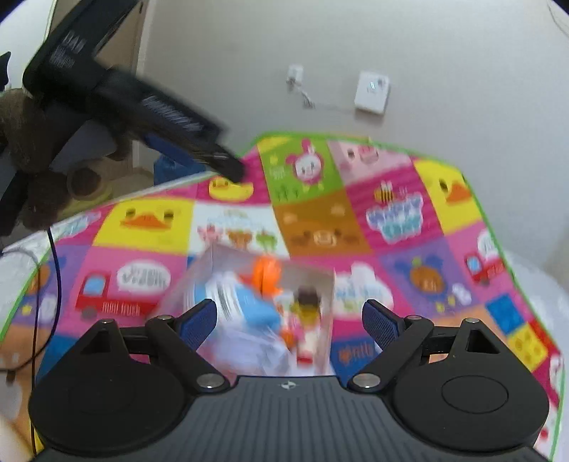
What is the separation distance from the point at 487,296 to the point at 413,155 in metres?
0.405

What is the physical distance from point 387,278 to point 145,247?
0.467 meters

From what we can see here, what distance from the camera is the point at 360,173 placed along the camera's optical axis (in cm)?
63.9

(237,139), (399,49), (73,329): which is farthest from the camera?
(237,139)

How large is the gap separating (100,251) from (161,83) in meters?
1.881

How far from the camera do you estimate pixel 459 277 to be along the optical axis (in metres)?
0.508

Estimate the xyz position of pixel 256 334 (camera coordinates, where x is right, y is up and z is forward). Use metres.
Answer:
(-0.035, -0.104, 0.273)

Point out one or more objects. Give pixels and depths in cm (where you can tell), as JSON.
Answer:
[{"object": "thin cable", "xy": [58, 279]}, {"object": "colourful play mat", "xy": [313, 216], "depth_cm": 64.1}, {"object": "clear plastic container", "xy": [320, 284]}, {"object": "brown plush toy", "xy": [36, 170]}, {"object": "orange toy", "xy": [265, 273]}]

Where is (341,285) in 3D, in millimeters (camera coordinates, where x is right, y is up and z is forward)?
(96, -85, 465)

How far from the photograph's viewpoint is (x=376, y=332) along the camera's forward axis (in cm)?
11.5

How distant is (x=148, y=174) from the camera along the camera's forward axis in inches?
82.04

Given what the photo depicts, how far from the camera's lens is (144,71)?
169.9cm

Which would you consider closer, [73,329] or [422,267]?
[73,329]

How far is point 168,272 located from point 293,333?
228 mm

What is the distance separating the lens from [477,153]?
827mm

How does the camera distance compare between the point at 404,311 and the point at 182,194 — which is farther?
the point at 182,194

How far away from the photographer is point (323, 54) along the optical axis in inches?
39.59

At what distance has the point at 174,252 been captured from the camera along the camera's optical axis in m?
0.442
